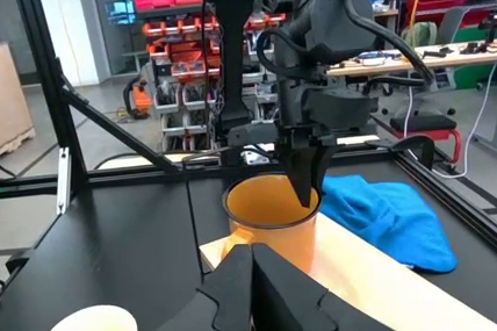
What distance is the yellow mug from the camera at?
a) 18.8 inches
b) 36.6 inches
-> a
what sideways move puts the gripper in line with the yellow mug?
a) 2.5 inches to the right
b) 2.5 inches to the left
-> a
